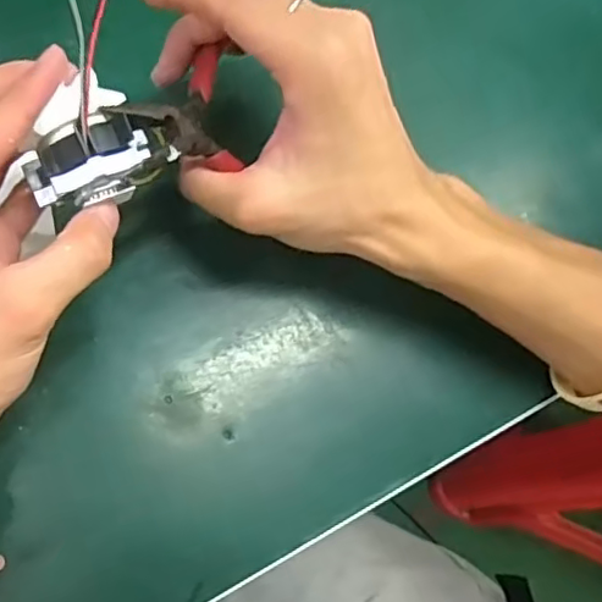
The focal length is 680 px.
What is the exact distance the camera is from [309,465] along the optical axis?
0.33 meters

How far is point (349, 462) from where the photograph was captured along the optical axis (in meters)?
0.34

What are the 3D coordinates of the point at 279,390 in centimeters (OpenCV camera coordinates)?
(-1.3, 4.5, 33.5)

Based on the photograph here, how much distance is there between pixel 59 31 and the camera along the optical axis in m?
0.37

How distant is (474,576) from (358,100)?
439mm

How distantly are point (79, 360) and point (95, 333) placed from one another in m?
0.01

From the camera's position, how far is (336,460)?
0.33m

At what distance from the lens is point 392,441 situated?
341 millimetres

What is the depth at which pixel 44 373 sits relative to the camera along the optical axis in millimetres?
305

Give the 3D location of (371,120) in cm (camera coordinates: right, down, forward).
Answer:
(2.4, -6.8, 28.8)

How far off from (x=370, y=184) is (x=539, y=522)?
86.2 centimetres

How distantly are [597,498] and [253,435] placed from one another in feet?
2.53

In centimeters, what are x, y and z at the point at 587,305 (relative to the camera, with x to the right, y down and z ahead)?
(11.3, 0.5, 32.0)

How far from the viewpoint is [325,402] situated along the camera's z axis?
1.112 ft

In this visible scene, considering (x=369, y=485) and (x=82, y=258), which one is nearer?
(x=82, y=258)

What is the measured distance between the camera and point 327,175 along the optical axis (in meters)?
0.28

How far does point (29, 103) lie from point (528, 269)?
0.21 m

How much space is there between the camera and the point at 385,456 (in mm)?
338

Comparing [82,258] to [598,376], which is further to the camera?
[598,376]

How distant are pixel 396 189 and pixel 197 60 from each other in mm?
99
